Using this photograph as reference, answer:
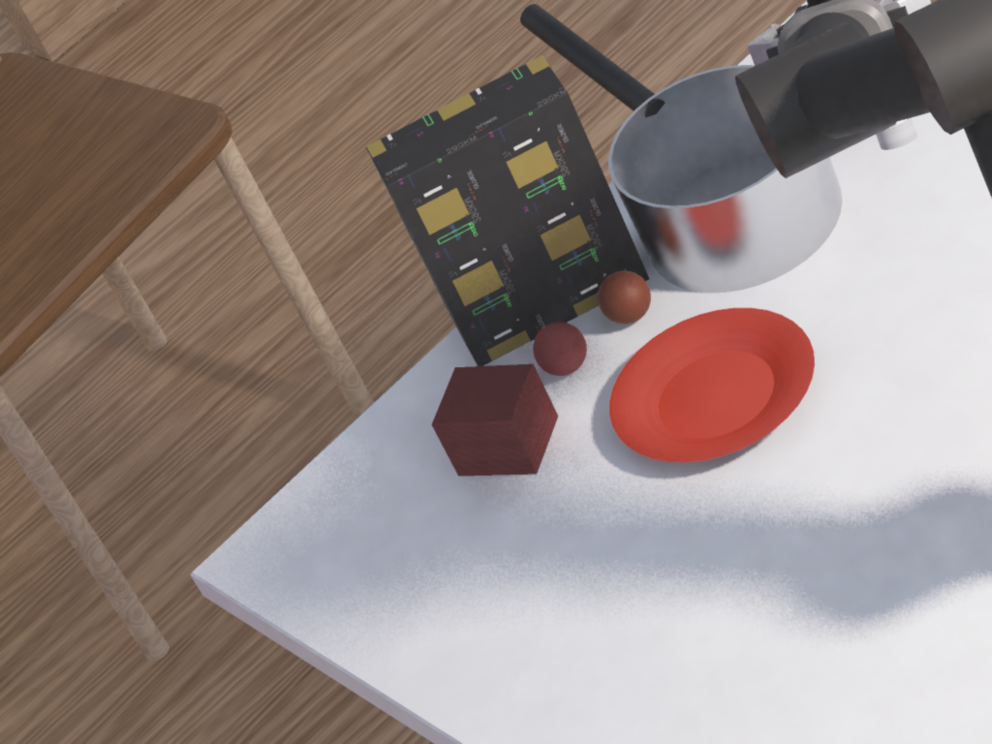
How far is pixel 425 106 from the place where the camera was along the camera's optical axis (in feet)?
12.898

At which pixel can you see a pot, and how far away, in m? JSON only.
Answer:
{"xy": [698, 165], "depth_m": 2.516}

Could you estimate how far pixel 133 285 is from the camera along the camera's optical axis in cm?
370.4

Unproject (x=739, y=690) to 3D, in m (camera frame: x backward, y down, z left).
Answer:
(-2.102, 0.221, -0.169)

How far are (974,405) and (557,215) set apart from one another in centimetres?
37.7

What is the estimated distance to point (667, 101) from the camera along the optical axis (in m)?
2.473

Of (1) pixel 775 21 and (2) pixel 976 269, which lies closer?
(2) pixel 976 269

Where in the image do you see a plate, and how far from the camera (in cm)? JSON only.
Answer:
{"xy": [712, 385], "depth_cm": 233.0}

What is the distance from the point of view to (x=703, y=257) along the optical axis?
93.89 inches

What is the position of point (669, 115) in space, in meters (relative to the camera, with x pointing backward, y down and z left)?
(-2.480, -0.210, -0.143)

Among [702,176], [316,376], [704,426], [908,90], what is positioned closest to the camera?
[908,90]

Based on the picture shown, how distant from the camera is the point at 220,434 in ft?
11.802

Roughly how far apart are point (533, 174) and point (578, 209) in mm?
55

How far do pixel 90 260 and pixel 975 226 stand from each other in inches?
43.70

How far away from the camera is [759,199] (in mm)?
2346

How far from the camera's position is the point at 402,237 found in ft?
12.292

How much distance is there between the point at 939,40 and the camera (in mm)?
1841

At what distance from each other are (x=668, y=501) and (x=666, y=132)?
0.370 meters

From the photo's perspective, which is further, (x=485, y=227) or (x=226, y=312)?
(x=226, y=312)
